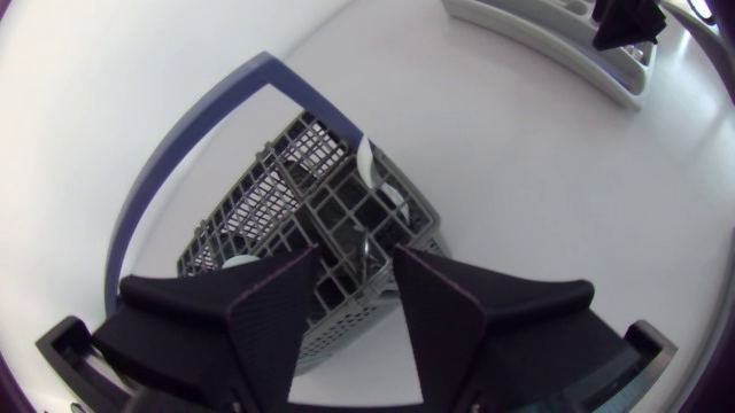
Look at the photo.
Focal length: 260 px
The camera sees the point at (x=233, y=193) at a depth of 211 mm.
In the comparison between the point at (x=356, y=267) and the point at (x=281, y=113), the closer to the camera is the point at (x=356, y=267).
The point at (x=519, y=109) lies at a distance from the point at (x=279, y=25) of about 498 mm.
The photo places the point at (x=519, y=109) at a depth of 244 mm.
